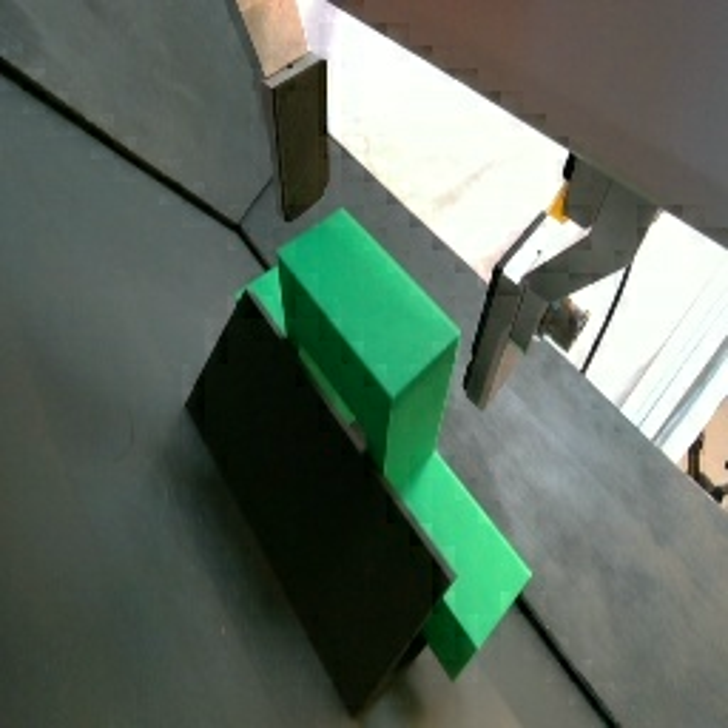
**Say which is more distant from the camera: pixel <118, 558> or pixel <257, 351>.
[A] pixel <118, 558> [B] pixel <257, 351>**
B

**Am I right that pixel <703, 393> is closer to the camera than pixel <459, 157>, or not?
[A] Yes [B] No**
A

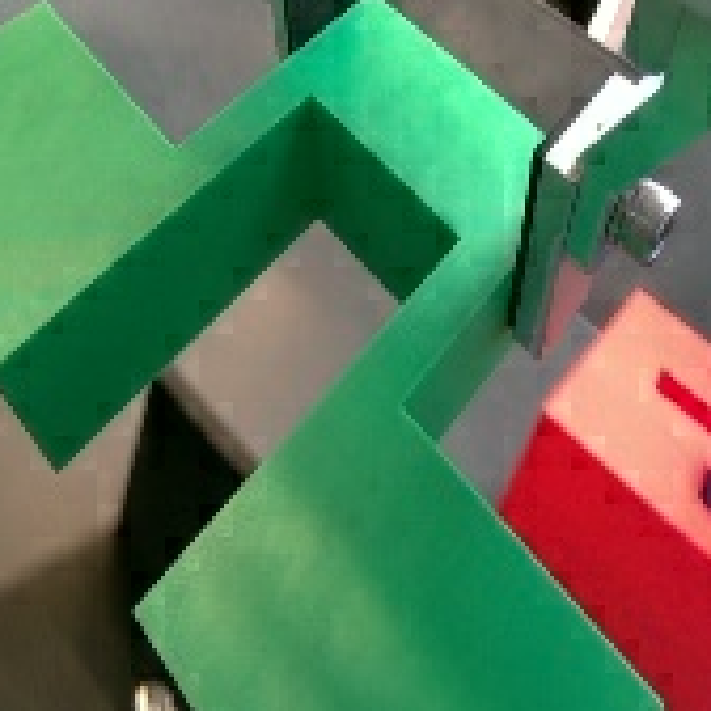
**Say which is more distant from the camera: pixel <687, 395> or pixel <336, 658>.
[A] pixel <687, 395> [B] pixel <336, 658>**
A

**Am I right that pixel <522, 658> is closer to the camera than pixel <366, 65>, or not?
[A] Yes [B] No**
A

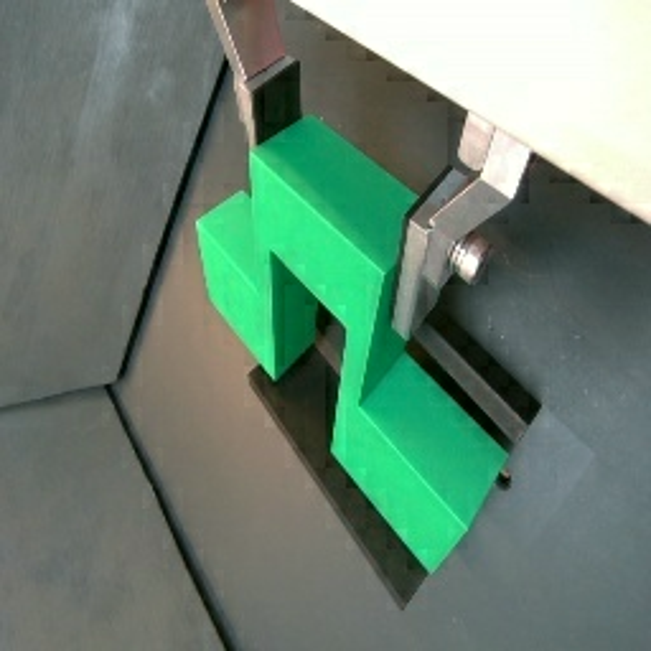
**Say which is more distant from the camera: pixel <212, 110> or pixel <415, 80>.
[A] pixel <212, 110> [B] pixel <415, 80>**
A

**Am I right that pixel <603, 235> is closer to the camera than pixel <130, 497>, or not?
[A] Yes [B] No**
A

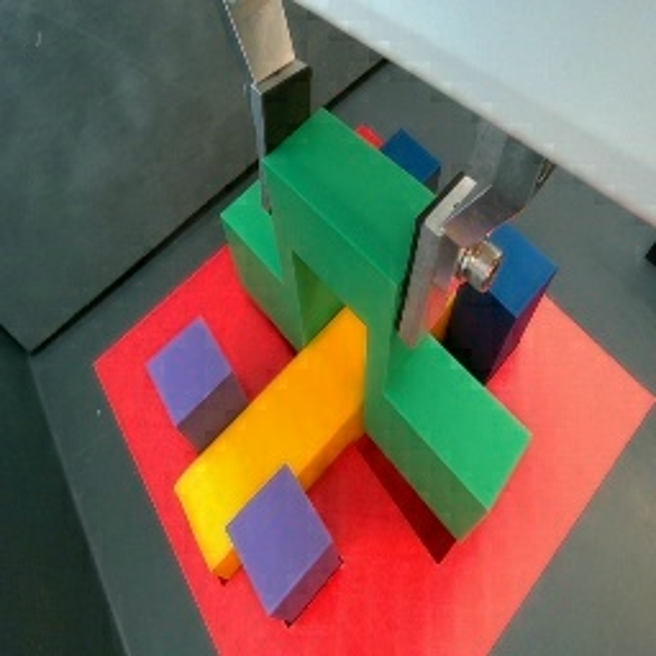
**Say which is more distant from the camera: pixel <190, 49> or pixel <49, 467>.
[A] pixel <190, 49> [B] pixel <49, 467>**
A

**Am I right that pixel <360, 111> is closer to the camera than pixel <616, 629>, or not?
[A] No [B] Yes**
A

